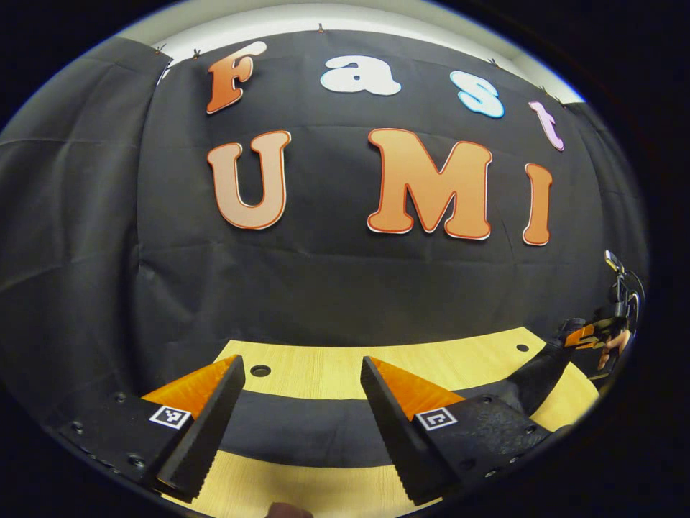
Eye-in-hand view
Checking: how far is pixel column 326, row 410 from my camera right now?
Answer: roughly 14.8 in
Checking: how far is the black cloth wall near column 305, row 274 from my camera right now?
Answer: roughly 23.3 in
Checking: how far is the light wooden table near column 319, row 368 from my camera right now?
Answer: roughly 21.1 in
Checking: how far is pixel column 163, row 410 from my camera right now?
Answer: roughly 2.0 in
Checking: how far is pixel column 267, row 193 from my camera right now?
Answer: roughly 21.7 in
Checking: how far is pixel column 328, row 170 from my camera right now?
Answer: roughly 21.0 in
